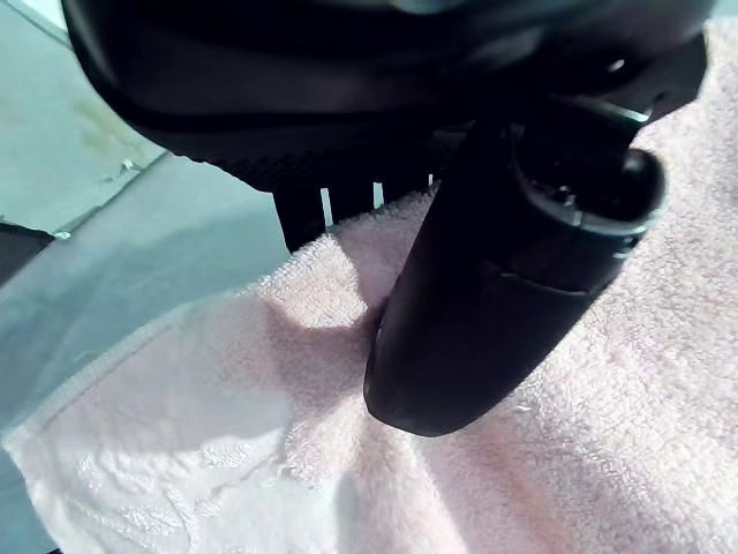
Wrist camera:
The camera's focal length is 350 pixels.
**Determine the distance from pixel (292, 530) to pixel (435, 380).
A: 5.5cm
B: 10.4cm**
B

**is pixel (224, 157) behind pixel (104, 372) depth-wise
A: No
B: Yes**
A

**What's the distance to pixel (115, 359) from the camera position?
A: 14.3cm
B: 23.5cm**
A

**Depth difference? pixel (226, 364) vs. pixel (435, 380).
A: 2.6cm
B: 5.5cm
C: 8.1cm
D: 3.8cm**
B

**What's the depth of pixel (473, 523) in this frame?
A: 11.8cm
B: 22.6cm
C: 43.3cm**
A

